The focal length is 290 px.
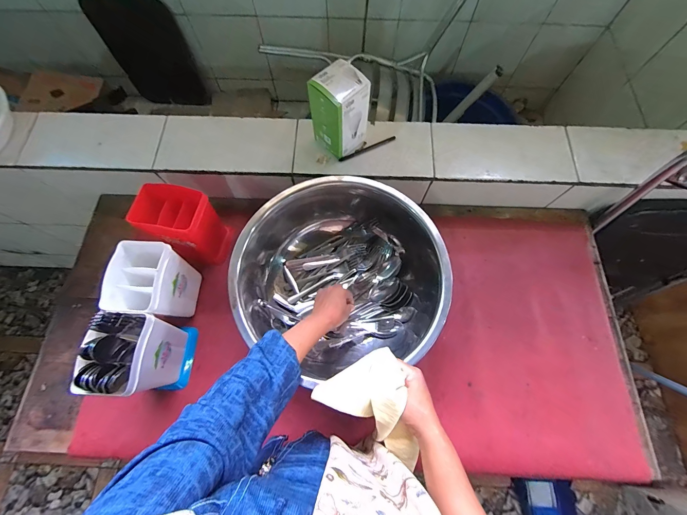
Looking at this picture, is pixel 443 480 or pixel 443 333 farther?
pixel 443 333

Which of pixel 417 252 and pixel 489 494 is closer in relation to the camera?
pixel 417 252

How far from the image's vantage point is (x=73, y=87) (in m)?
1.422

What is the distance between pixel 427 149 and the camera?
64.5cm

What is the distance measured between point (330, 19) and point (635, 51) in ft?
3.934

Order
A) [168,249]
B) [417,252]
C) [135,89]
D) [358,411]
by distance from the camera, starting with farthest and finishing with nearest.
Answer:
[135,89]
[417,252]
[168,249]
[358,411]

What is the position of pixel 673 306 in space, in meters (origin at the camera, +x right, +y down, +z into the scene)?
(1.339, 0.199, 1.190)

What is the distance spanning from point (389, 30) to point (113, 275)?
141.8cm

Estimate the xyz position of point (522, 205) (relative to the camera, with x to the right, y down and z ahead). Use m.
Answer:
(0.432, -0.125, 0.710)

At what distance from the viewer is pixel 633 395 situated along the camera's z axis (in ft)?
1.846

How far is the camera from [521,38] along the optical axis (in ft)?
4.175

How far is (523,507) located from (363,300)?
1127 millimetres

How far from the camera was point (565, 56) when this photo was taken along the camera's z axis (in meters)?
1.390

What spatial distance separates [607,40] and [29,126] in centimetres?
200.4

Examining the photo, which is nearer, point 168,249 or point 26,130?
point 168,249

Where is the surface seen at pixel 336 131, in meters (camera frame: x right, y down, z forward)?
(-0.014, -0.243, 0.566)

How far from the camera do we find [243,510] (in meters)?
0.231

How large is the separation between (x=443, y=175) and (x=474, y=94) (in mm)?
479

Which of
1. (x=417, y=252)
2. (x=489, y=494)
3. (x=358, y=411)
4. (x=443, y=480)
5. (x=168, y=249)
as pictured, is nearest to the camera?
(x=443, y=480)

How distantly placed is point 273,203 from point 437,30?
124.0cm

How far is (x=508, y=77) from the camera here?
4.774 feet

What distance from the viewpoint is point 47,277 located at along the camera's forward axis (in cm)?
131.1

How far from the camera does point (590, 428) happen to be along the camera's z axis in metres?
0.544
